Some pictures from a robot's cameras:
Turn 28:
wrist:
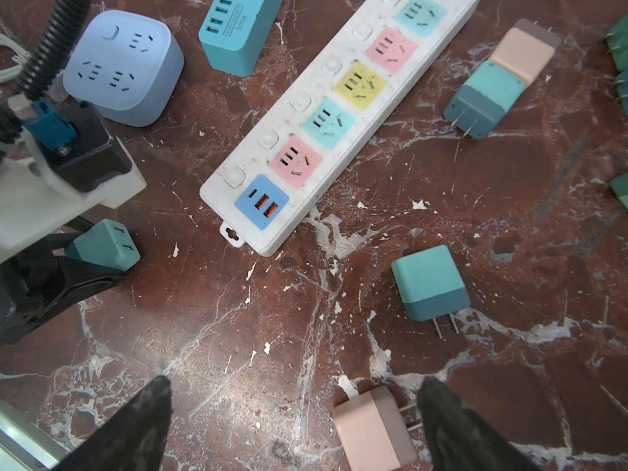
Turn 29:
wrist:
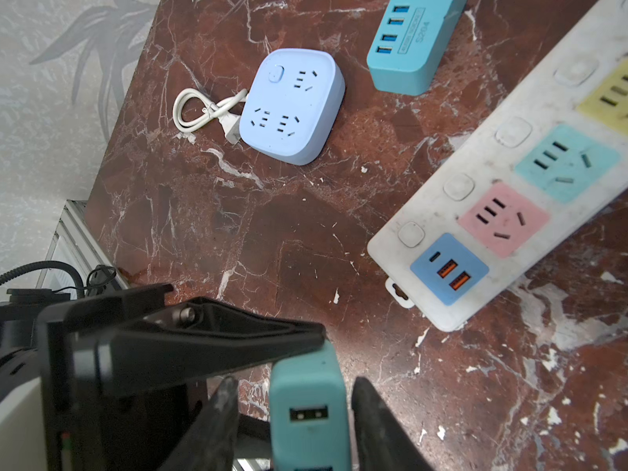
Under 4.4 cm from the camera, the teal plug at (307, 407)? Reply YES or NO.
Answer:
NO.
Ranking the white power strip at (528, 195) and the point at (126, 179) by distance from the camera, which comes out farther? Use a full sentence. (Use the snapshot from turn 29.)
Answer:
Of the white power strip at (528, 195) and the point at (126, 179), the one farther from the camera is the point at (126, 179).
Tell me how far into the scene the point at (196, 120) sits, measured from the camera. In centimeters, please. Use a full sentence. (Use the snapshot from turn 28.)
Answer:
The distance between the lens and the point at (196, 120) is 26.5 cm.
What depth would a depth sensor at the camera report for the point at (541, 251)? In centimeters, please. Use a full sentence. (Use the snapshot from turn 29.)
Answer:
From where the picture was taken, the point at (541, 251) is about 16.8 cm away.
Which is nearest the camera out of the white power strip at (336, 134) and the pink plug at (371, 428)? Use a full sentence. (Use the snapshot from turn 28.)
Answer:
Looking at the white power strip at (336, 134) and the pink plug at (371, 428), what sits nearer the lens is the pink plug.
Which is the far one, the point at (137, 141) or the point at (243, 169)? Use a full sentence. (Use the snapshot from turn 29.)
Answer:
Of the point at (137, 141) and the point at (243, 169), the camera is farther from the point at (137, 141).
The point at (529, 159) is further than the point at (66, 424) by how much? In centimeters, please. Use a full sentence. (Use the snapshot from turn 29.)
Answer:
From the viewpoint, the point at (529, 159) is farther than the point at (66, 424) by approximately 9.1 cm.
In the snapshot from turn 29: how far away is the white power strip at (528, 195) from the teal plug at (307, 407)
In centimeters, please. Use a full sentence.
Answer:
The straight-line distance between the teal plug at (307, 407) and the white power strip at (528, 195) is 17.5 cm.
